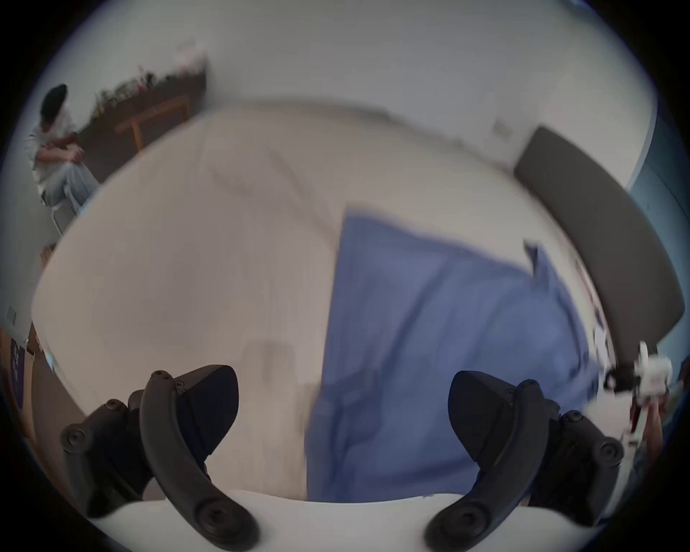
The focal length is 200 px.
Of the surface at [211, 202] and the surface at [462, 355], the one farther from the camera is the surface at [211, 202].
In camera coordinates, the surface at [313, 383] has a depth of 18.0 cm.
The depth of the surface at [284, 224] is 28.4 cm.
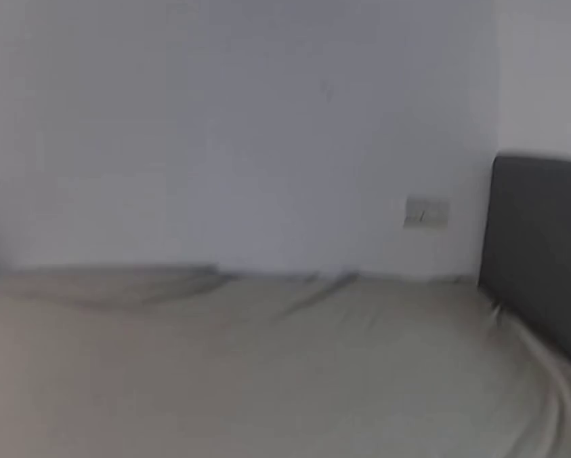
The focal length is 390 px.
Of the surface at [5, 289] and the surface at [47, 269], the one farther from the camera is the surface at [47, 269].
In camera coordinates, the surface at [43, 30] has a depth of 125.3 cm.
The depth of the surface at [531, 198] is 108.9 cm.
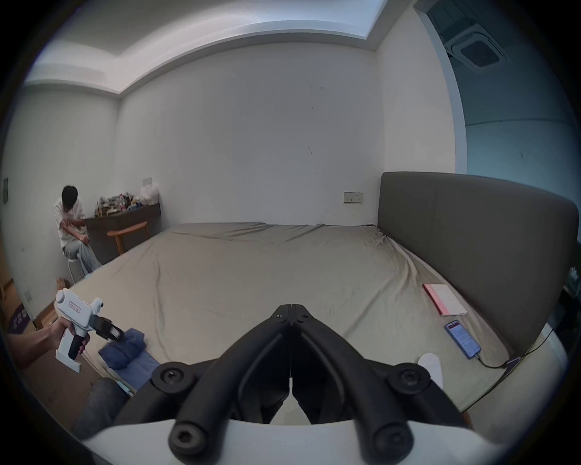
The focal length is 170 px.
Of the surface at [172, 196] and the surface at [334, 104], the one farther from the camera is the surface at [172, 196].
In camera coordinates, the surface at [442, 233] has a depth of 62.0 cm.
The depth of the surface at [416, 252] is 84.1 cm.
